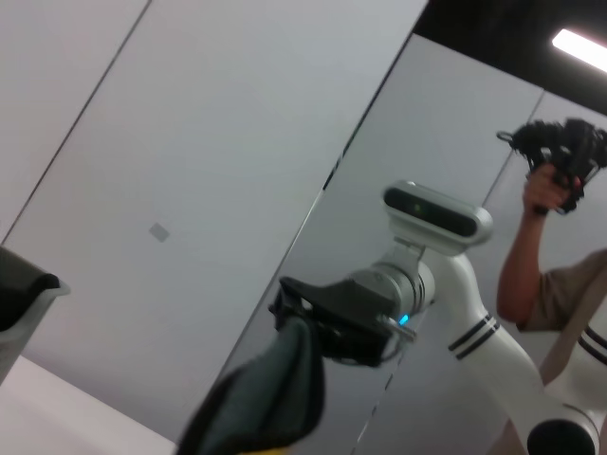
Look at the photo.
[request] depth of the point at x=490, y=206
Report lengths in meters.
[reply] approximately 1.665 m
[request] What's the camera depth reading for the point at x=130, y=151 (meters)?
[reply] approximately 0.920 m
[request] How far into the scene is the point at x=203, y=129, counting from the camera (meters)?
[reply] approximately 0.963 m
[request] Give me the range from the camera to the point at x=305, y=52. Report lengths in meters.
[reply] approximately 1.008 m
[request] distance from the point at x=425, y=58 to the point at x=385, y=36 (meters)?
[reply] approximately 0.657 m
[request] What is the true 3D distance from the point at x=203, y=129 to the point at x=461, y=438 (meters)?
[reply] approximately 1.246 m
